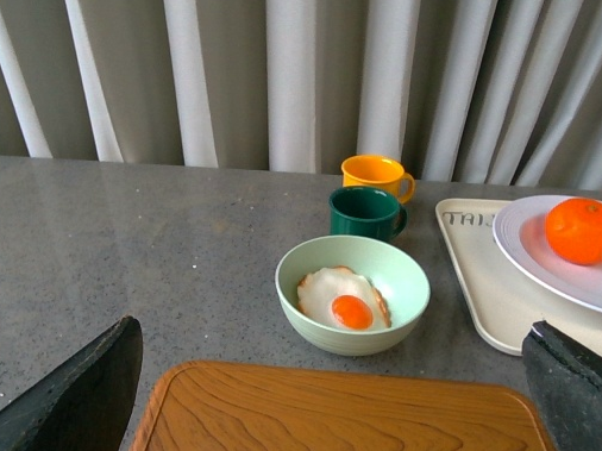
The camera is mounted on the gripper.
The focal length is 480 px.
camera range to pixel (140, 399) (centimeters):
36.1
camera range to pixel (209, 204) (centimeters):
62.9
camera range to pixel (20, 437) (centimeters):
6.3
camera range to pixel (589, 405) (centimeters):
8.0
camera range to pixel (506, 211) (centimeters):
58.0
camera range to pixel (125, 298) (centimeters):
46.5
